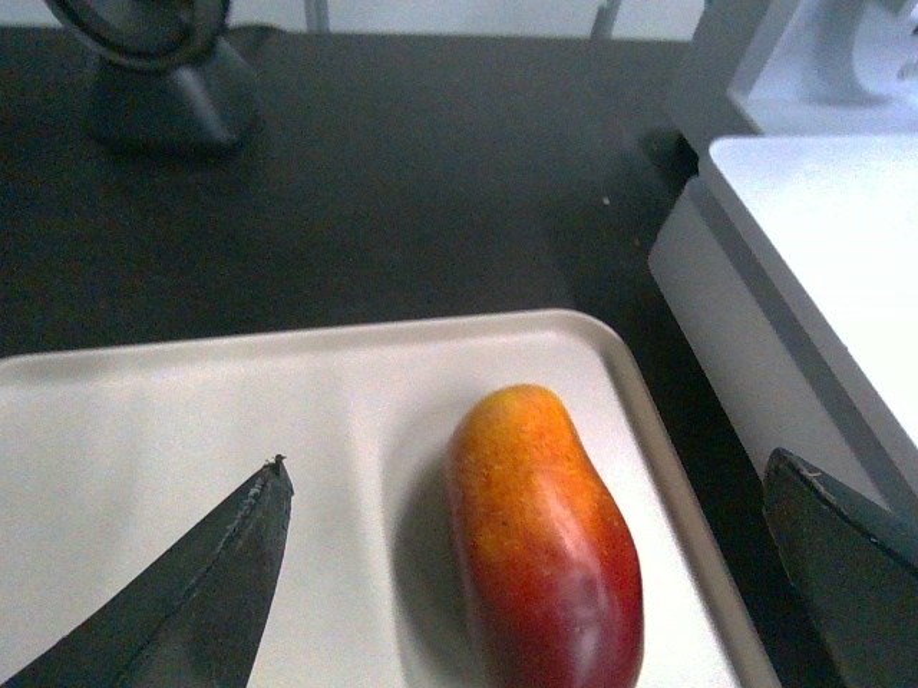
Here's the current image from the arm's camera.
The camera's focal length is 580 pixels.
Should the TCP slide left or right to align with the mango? right
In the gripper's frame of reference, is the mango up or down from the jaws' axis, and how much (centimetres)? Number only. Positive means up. -6.6
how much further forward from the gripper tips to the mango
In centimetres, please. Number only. 4.8
